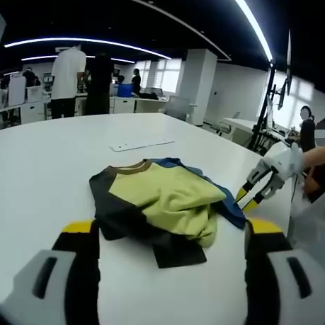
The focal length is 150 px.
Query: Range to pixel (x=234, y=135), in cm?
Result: about 245.3 centimetres
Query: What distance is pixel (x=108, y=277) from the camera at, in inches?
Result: about 6.1 inches
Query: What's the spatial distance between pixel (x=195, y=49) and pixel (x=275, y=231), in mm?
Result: about 5250 millimetres
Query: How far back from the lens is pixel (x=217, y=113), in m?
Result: about 4.812 metres
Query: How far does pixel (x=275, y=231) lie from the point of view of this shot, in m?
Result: about 0.075 metres
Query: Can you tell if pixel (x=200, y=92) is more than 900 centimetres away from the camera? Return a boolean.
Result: false
